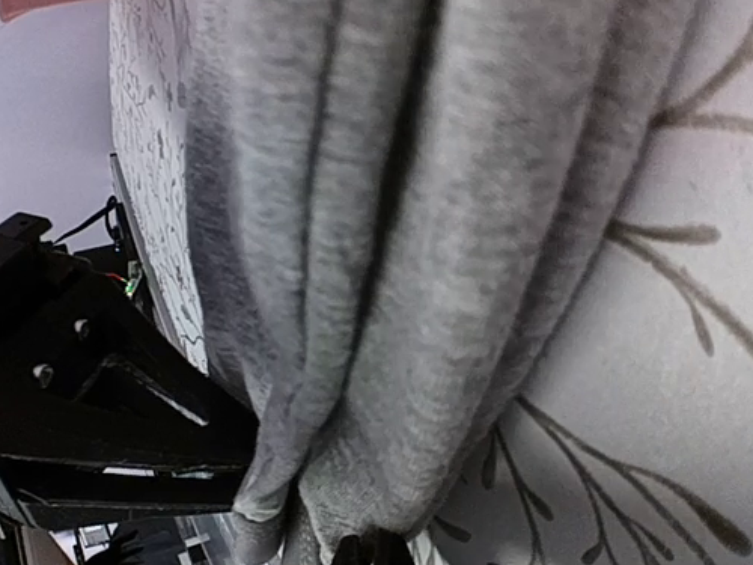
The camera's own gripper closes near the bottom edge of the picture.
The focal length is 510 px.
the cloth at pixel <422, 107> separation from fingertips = 8.4 cm
